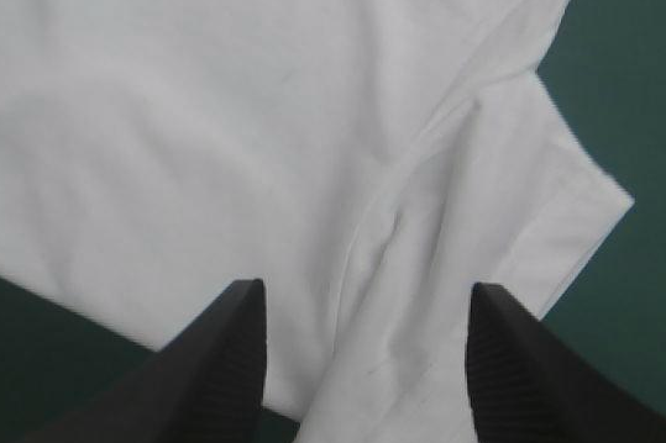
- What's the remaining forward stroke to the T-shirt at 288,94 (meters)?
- about 0.141 meters
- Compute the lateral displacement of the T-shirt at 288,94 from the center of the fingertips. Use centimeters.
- 3.1 centimeters left
